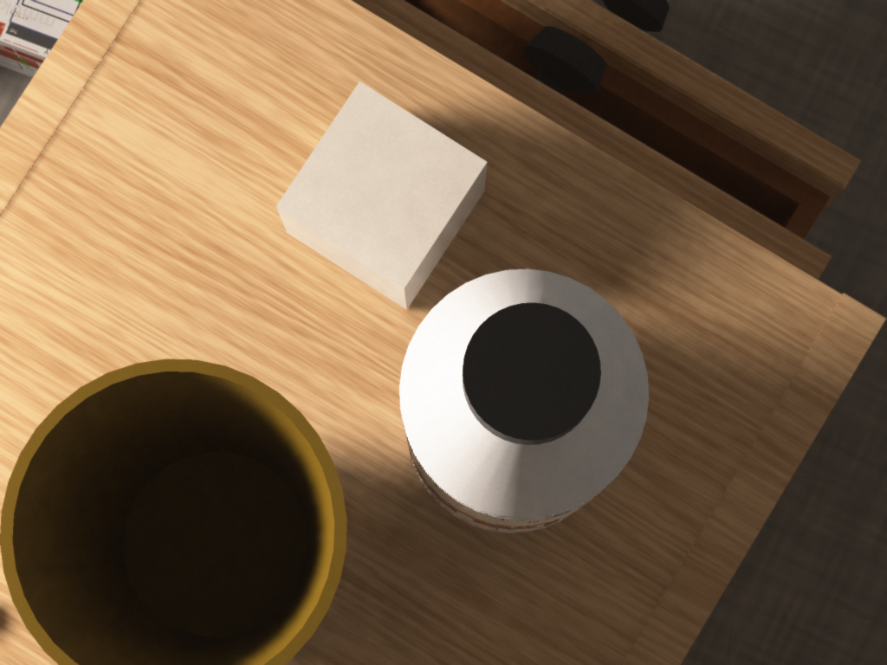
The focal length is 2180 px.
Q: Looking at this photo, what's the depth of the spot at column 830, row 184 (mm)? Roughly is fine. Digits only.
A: 775
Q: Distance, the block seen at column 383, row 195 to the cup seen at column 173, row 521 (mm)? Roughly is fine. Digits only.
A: 111
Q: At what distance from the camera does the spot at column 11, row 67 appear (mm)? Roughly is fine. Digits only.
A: 1027
